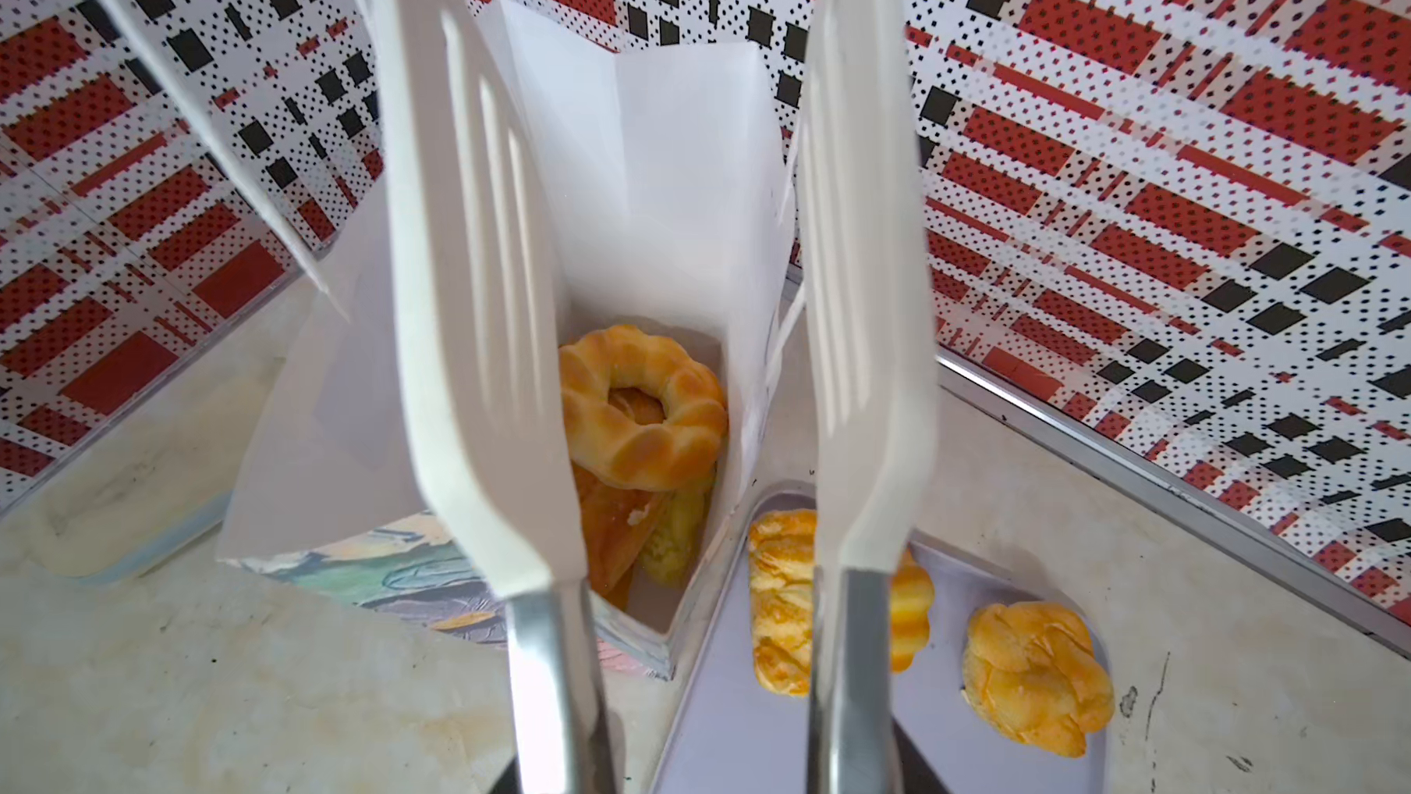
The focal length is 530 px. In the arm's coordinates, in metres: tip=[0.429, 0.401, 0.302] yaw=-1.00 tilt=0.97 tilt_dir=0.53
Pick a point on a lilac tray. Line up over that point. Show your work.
Lilac tray: at (759, 775)
Going straight down, the gripper lands at: (672, 727)
Error right in the picture ≈ 0.055 m
Error up in the picture ≈ -0.025 m
Picture right, in the arm's axes = (cos(yaw), sin(yaw)) = (cos(-1.00), sin(-1.00)) = (0.540, -0.841)
Picture up, in the arm's axes = (-sin(yaw), cos(yaw)) = (0.841, 0.540)
Move = error right × picture right + error up × picture up = 0.055 × (0.540, -0.841) + (-0.025) × (0.841, 0.540) = (0.009, -0.060) m
New position = tip + move = (0.429, 0.401) + (0.009, -0.060) = (0.438, 0.341) m
Distance to move = √(0.009² + (-0.060)²) = 0.061 m
Already lined up (within 0.02 m)? 0.061 ≥ 0.02, so no
